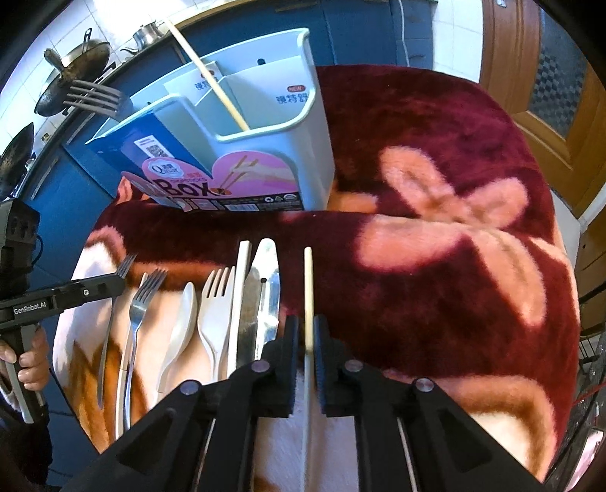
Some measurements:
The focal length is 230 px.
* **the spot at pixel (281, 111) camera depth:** 13.8 cm.
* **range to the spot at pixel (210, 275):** 14.9 cm.
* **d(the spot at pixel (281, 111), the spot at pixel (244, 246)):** 9.9 cm.
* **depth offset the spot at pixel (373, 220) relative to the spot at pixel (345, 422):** 4.5 cm.
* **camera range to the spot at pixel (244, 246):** 14.6 cm.
